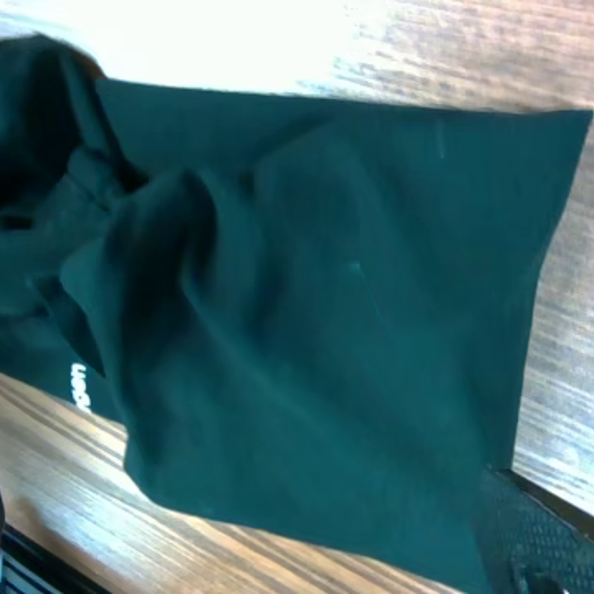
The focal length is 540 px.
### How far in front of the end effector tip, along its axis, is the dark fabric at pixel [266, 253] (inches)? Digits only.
4.3

